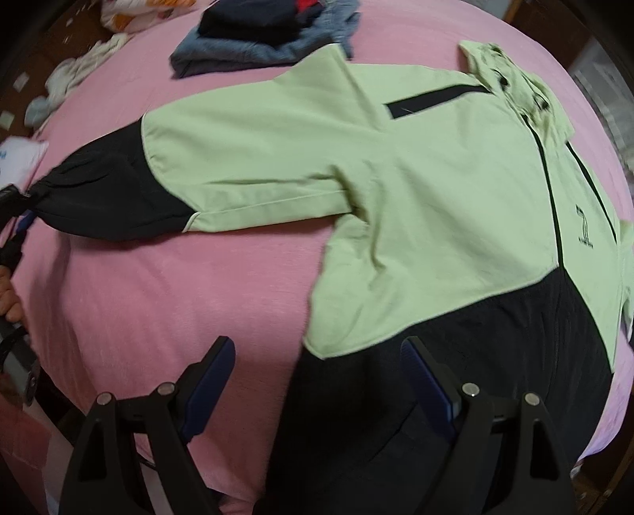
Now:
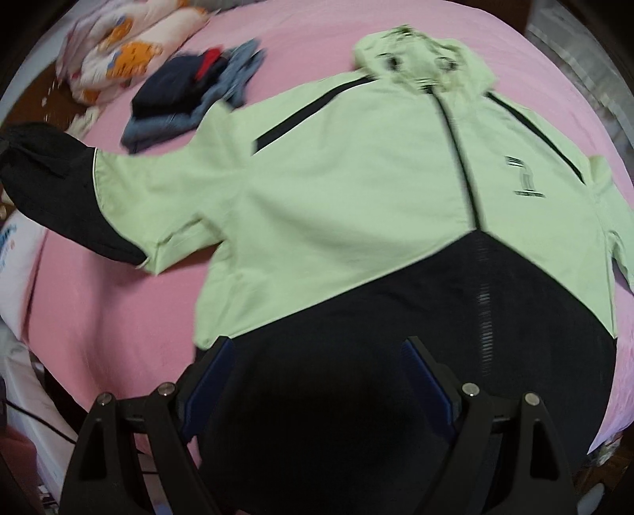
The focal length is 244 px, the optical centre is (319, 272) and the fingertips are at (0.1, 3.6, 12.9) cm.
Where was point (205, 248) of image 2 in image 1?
[322, 216]
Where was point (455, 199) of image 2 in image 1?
[550, 234]
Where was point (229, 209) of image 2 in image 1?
[375, 176]
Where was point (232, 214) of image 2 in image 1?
[378, 182]
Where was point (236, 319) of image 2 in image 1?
[376, 322]
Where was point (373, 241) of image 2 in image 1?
[503, 257]
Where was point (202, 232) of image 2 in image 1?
[335, 194]
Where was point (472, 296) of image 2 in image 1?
[551, 323]
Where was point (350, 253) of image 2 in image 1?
[485, 263]
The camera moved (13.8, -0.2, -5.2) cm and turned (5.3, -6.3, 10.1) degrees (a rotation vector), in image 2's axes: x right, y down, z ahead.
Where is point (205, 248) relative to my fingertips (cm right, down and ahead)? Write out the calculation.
In image 1: (322, 216)
Lens distortion: too large to triangulate
Estimated depth ≈ 23.9 cm
Right of the camera ≈ -12.2 cm
Down from the camera ≈ -2.5 cm
From the fingertips = (right, down, depth) − fingertips = (-12.2, -2.5, 23.9) − (0.1, 3.6, 12.9) = (-12.3, -6.1, 11.0) cm
Between the fingers? no
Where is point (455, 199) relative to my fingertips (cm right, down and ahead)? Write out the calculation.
In image 1: (550, 234)
Lens distortion: too large to triangulate
Estimated depth ≈ 21.0 cm
Right of the camera ≈ 13.8 cm
Down from the camera ≈ -7.4 cm
From the fingertips = (right, down, depth) − fingertips = (13.8, -7.4, 21.0) − (0.1, 3.6, 12.9) = (13.7, -11.0, 8.1) cm
Between the fingers? no
